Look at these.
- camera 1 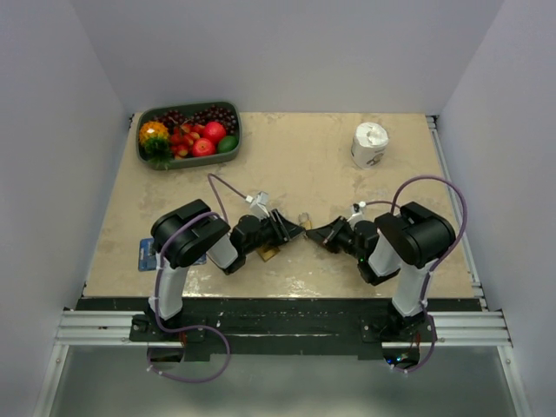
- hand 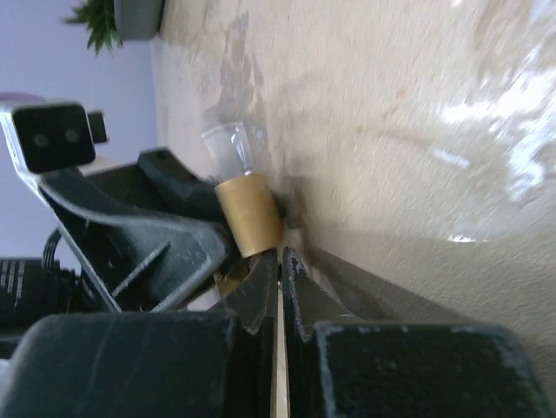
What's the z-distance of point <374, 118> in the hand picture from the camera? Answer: 11.0 cm
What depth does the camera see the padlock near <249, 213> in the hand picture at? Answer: 14.1 cm
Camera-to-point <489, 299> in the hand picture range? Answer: 8.0 cm
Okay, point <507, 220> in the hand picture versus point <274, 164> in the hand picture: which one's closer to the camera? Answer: point <507, 220> in the hand picture
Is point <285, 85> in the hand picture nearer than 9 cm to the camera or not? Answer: no
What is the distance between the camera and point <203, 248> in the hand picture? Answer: 14.7 cm
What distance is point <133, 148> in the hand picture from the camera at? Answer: 70.3 cm
